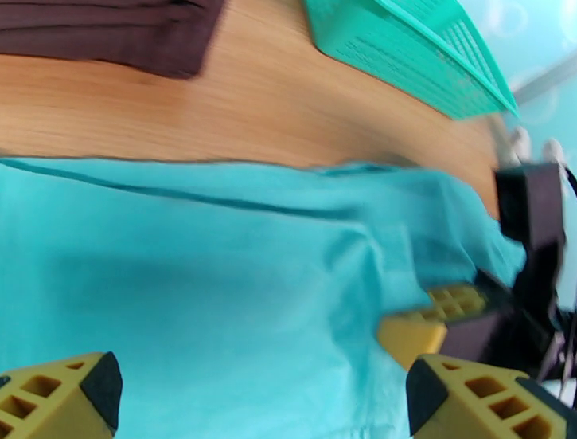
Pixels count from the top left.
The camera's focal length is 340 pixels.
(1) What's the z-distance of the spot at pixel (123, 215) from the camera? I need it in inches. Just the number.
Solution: 6
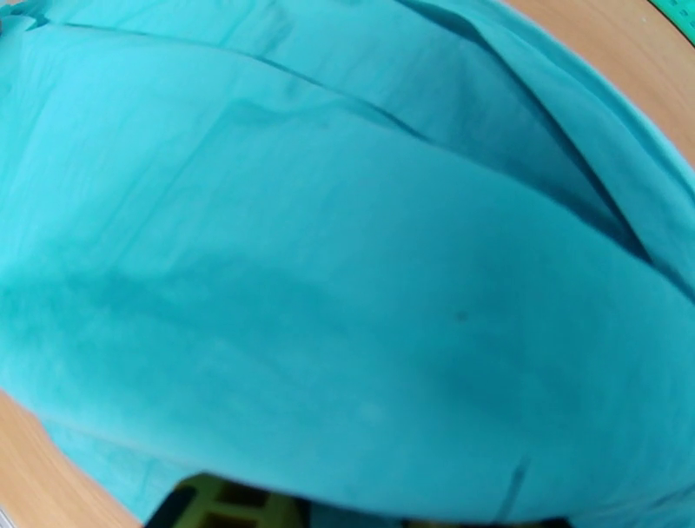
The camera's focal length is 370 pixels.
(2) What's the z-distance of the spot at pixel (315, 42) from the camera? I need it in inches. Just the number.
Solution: 4
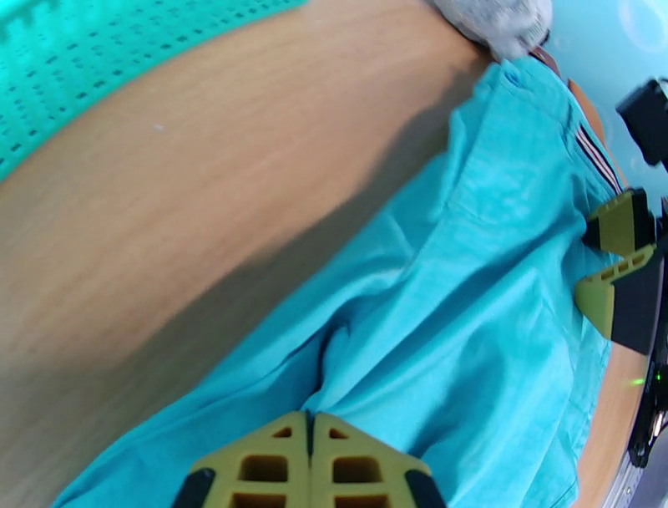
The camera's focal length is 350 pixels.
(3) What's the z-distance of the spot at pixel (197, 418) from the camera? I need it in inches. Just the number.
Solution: 4
